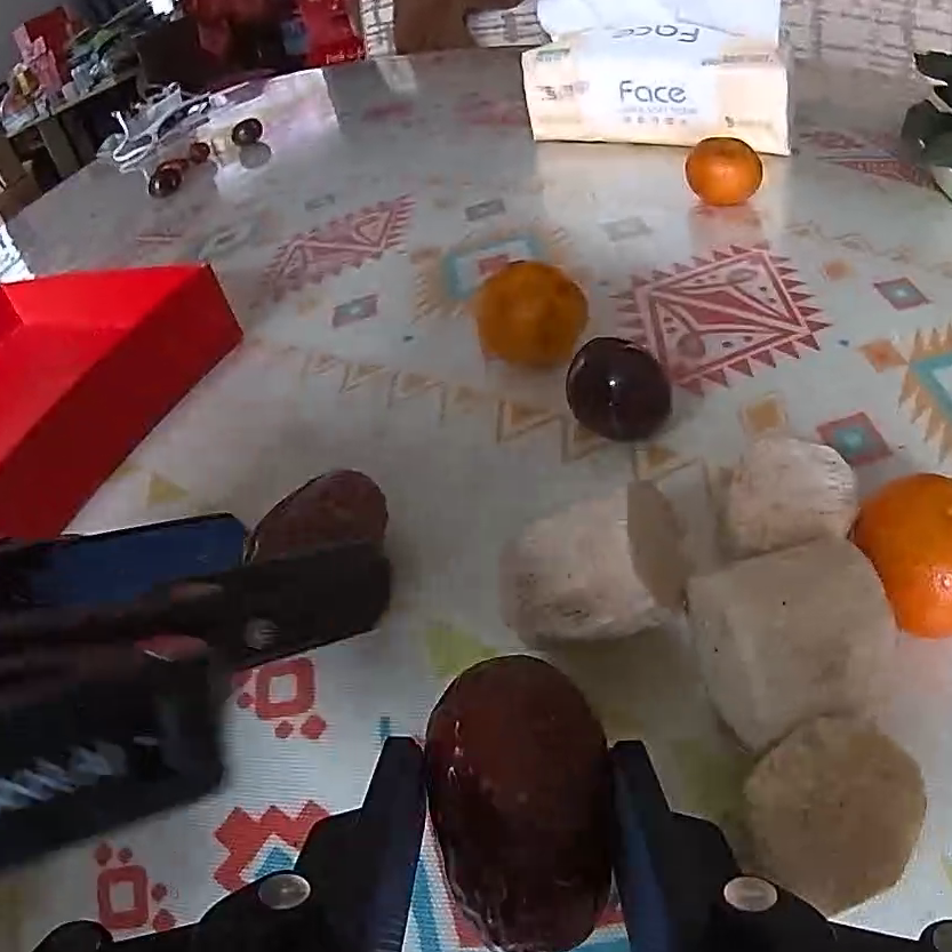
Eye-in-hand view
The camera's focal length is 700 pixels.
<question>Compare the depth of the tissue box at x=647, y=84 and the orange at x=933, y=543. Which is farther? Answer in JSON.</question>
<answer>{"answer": "tissue box"}</answer>
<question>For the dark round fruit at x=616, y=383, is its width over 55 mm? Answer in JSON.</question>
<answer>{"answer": false}</answer>
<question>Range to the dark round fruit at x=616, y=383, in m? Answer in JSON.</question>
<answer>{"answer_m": 0.167}</answer>
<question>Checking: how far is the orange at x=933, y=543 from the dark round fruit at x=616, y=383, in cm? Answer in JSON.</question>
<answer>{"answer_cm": 8.5}</answer>
